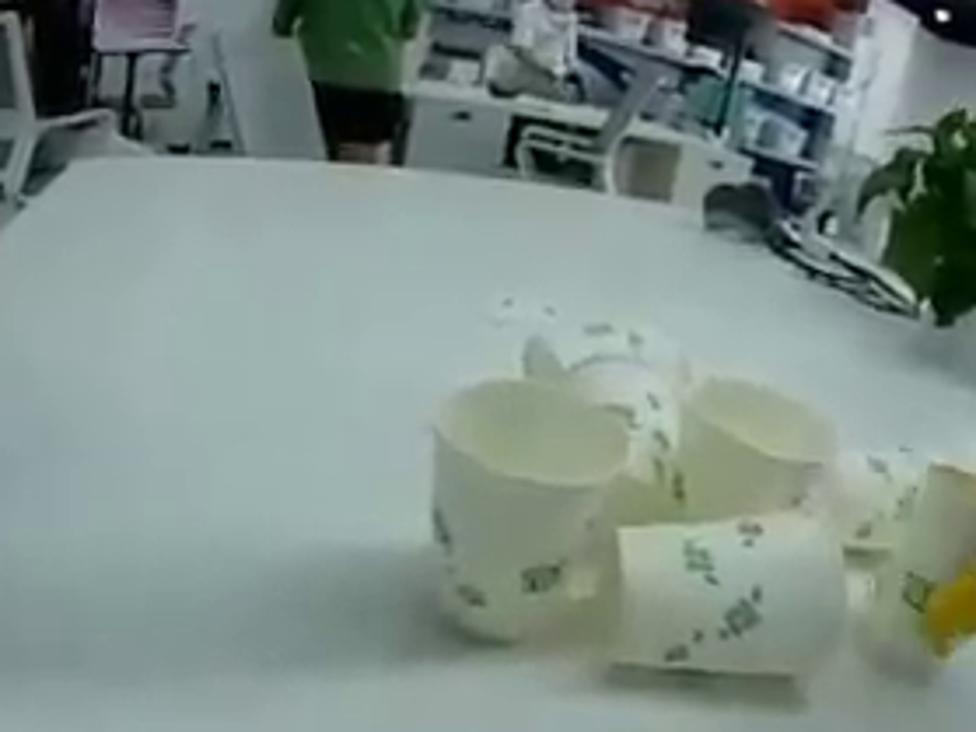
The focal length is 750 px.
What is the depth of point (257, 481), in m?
0.341
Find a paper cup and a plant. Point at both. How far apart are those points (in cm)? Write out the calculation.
Paper cup: pixel (739, 597), depth ≈ 26.2 cm
Plant: pixel (967, 190), depth ≈ 71.1 cm
Difference across the image ≈ 55.0 cm
Depth difference = 71.1 - 26.2 = 44.9 cm
Distance = √(difference across the image² + depth difference²) = √(55.0² + 44.9²) = 71.0 cm
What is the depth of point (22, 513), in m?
0.280
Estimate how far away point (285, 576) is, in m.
0.292
